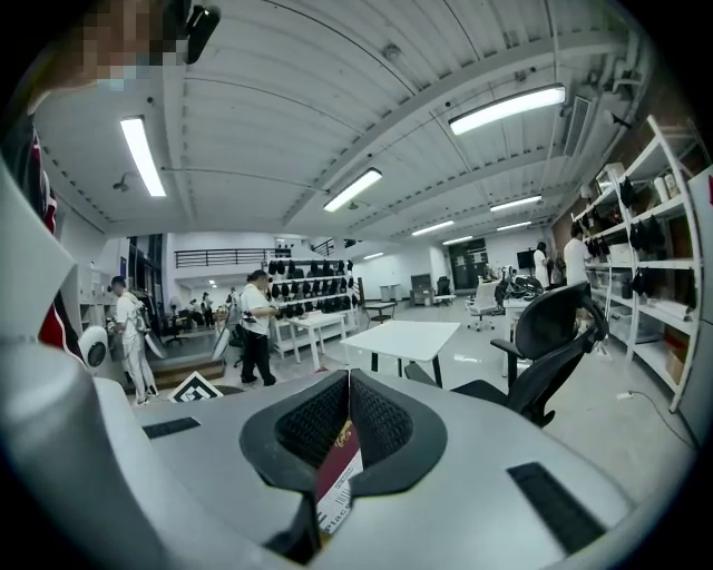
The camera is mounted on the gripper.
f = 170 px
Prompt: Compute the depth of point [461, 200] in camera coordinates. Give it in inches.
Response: 138.6 inches

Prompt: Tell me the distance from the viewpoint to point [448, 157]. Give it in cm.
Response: 204.0 centimeters

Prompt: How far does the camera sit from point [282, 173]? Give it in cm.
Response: 210.6 centimeters

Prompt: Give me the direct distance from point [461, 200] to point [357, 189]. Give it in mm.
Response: 3038 millimeters

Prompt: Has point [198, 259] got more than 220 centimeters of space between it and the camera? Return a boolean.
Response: true

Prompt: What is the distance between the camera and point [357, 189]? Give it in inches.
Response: 88.1 inches

